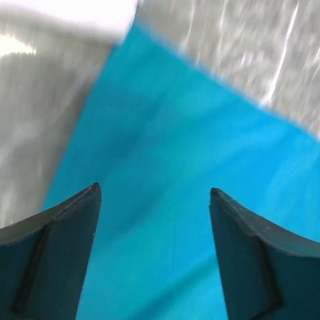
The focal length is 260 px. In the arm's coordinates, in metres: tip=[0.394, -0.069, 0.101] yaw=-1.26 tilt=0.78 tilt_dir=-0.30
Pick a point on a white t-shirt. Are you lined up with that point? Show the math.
White t-shirt: at (73, 13)
Where the gripper would land if it went straight down: (110, 159)
Error right in the picture ≈ -0.026 m
Error up in the picture ≈ 0.103 m
Picture right, in the arm's axes = (cos(yaw), sin(yaw)) = (cos(-1.26), sin(-1.26)) = (0.306, -0.952)
Picture up, in the arm's axes = (-sin(yaw), cos(yaw)) = (0.952, 0.306)
Move = error right * picture right + error up * picture up = -0.026 * (0.306, -0.952) + 0.103 * (0.952, 0.306) = (0.090, 0.056) m
New position = tip + move = (0.394, -0.069) + (0.090, 0.056) = (0.484, -0.013) m
Distance to move = sqrt(0.090^2 + 0.056^2) = 0.106 m
Lined up (within 0.02 m)? 0.106 >= 0.02, so no
